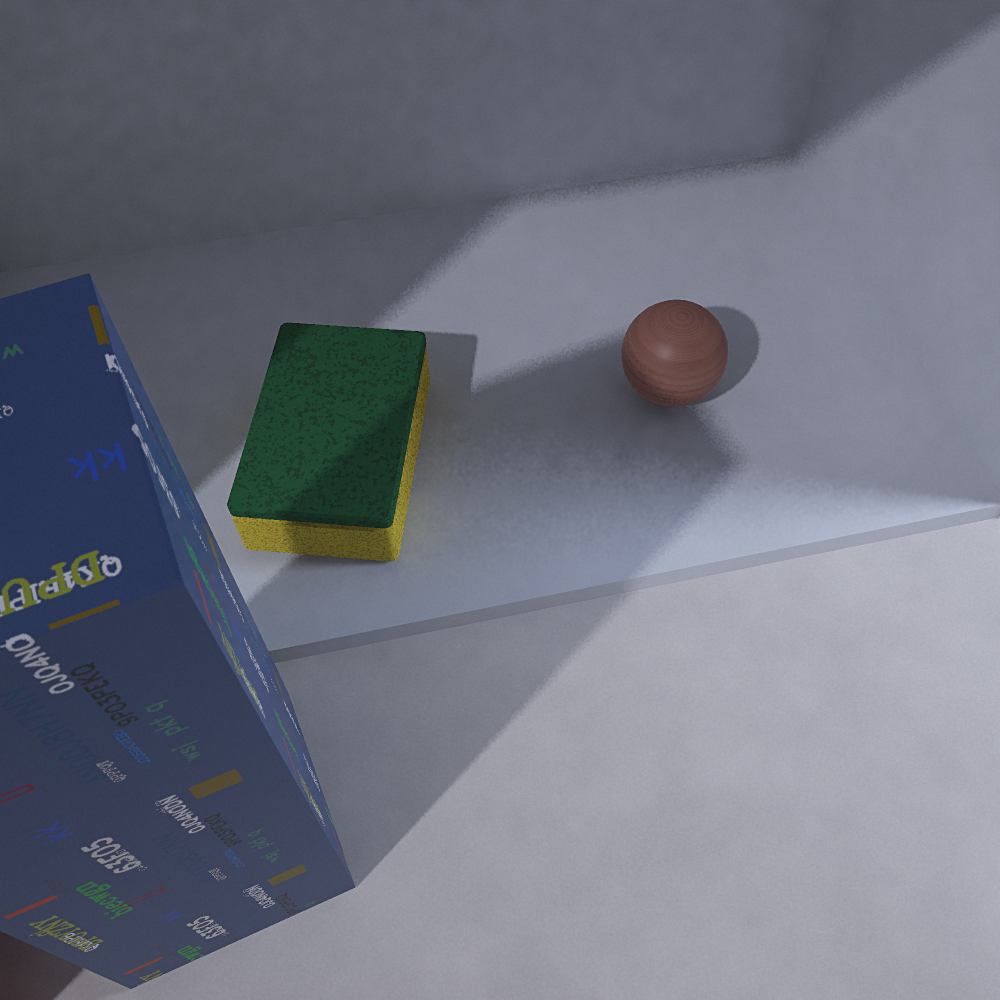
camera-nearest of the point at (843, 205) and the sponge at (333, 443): The sponge at (333, 443).
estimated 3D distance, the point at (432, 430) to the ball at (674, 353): 10.2 centimetres.
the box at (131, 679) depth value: 16.3 centimetres.
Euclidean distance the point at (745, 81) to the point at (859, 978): 37.8 centimetres.
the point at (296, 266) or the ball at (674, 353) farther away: The point at (296, 266).
